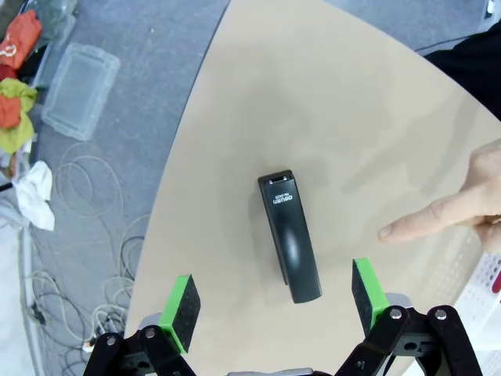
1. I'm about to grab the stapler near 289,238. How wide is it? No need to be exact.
3 cm
